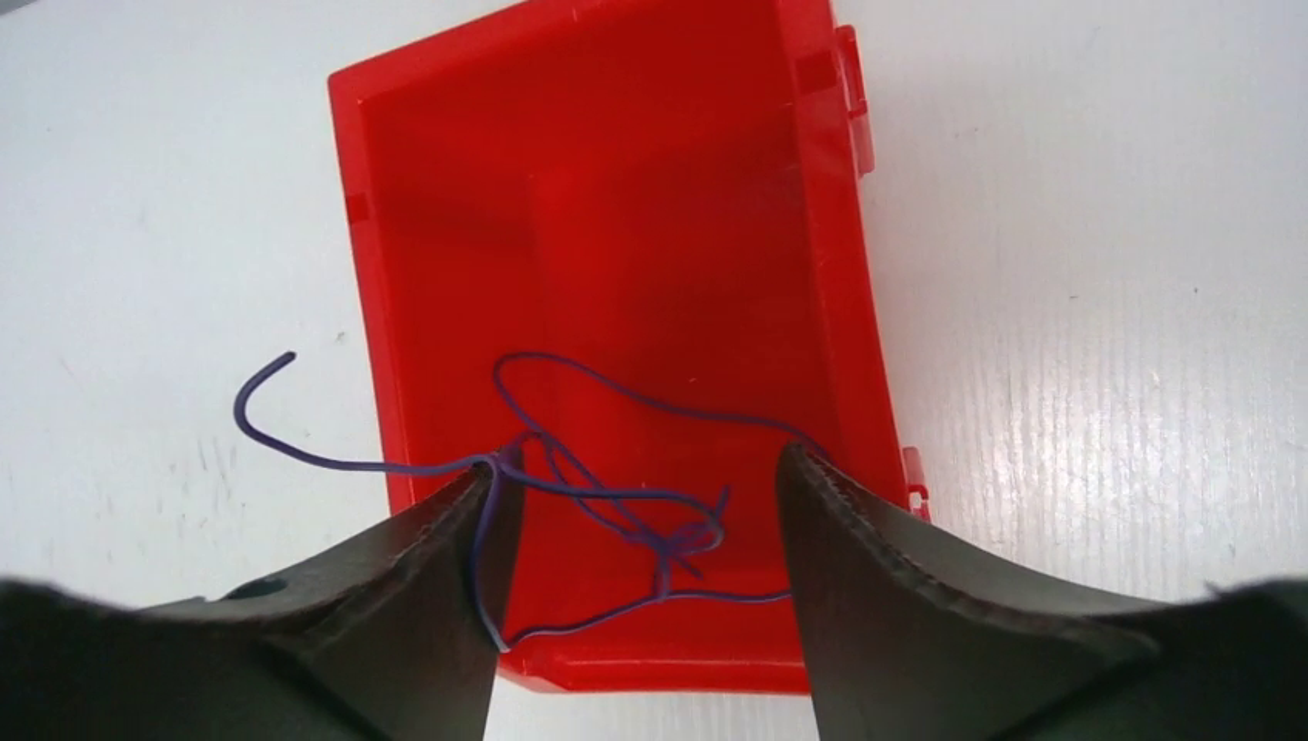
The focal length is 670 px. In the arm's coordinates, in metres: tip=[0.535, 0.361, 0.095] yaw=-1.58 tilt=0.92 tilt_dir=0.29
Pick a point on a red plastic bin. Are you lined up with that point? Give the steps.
Red plastic bin: at (606, 150)
Spot straight below the gripper: (719, 422)
Gap right in the picture ≈ -0.033 m
Gap up in the picture ≈ 0.085 m
Picture right, in the arm's axes = (cos(yaw), sin(yaw)) = (cos(-1.58), sin(-1.58)) = (-0.009, -1.000)
Picture up, in the arm's axes = (-sin(yaw), cos(yaw)) = (1.000, -0.009)
Move = gap right × picture right + gap up × picture up = -0.033 × (-0.009, -1.000) + 0.085 × (1.000, -0.009) = (0.085, 0.032) m
Goal = tip + move = (0.535, 0.361) + (0.085, 0.032) = (0.620, 0.393) m
Length of the move = √(0.085² + 0.032²) = 0.091 m
Lined up (within 0.02 m)? 0.091 ≥ 0.02, so no
